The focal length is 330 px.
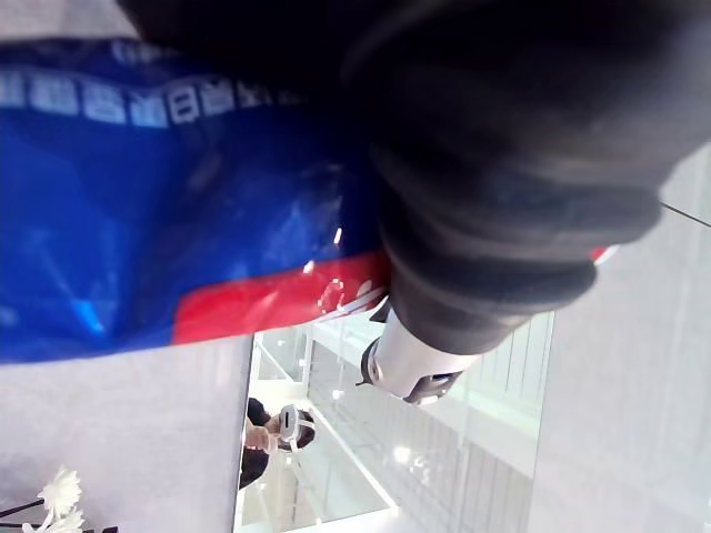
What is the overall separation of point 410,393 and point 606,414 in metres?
0.766

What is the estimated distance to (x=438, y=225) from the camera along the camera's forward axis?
98 millimetres

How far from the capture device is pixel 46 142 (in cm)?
9.2

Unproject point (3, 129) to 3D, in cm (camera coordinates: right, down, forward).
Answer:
(-9.3, -3.8, 8.5)

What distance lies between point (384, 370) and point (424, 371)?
20mm

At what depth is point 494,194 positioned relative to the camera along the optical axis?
0.090 m

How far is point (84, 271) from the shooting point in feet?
0.321

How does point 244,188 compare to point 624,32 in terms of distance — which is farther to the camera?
point 244,188

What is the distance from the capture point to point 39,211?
9.2 centimetres

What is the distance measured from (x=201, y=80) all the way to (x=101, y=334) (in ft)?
0.287

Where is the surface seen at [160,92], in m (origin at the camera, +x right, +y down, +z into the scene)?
(-0.063, -0.056, 0.103)

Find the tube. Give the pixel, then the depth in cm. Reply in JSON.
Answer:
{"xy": [168, 200], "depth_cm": 11.4}

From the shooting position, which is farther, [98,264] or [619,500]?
[619,500]

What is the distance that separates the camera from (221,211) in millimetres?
108

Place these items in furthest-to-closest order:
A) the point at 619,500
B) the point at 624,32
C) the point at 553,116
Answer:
the point at 619,500 → the point at 553,116 → the point at 624,32

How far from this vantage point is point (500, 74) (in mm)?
77

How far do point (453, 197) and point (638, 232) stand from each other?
2.26 inches

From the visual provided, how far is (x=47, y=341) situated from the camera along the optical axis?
104mm
